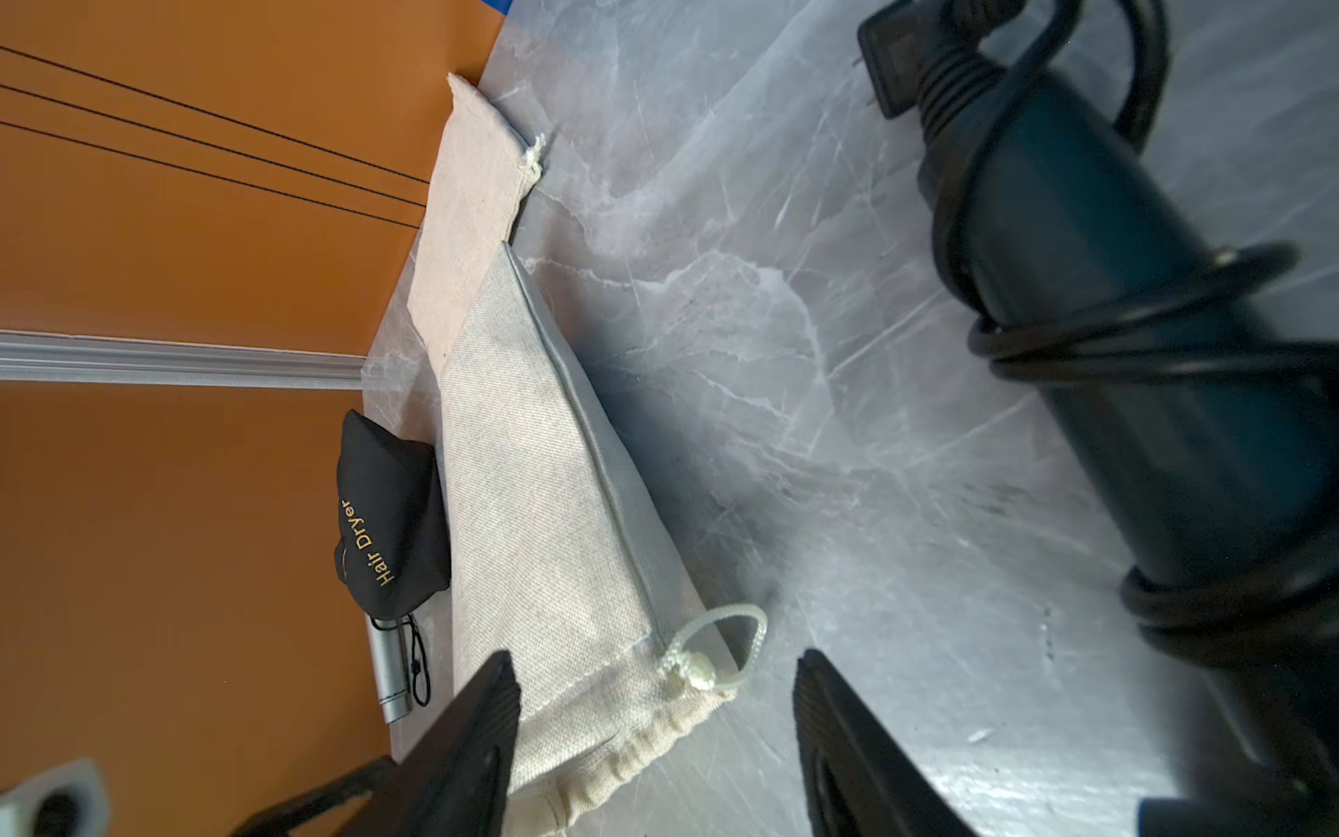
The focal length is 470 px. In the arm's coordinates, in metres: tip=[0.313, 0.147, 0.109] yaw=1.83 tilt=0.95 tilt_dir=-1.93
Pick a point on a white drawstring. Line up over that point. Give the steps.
White drawstring: pixel (681, 660)
Going straight down, the gripper lands at: (873, 575)
Gap right in the image ≈ -0.036 m
Gap up in the image ≈ -0.023 m
Image right, in the arm's axes = (cos(yaw), sin(yaw)) = (cos(1.83), sin(1.83)) = (-0.256, 0.967)
Image up, in the arm's axes = (-sin(yaw), cos(yaw)) = (-0.967, -0.256)
Move = gap right * image right + gap up * image up = -0.036 * (-0.256, 0.967) + (-0.023) * (-0.967, -0.256) = (0.031, -0.029) m
Target = tip + move = (0.313, 0.147) + (0.031, -0.029) = (0.344, 0.118) m
Length of the move = sqrt(0.031^2 + (-0.029)^2) = 0.042 m
Lined up to begin with (within 0.02 m)? 0.042 >= 0.02, so no
